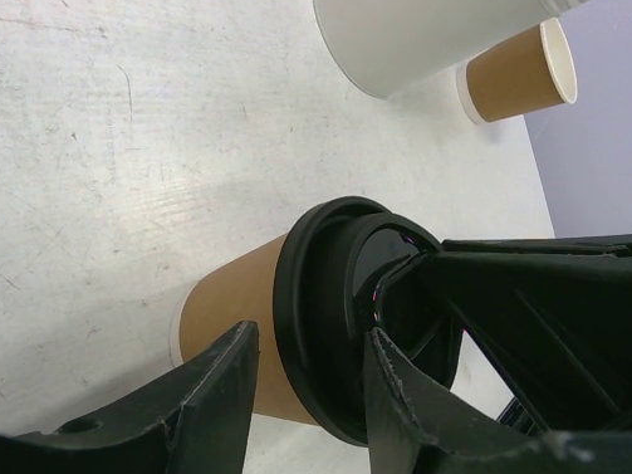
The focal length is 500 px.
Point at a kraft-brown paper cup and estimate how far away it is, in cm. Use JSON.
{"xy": [523, 76], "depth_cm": 44.6}
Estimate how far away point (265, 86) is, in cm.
28.8
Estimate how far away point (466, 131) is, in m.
0.49
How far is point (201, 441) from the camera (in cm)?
8.7
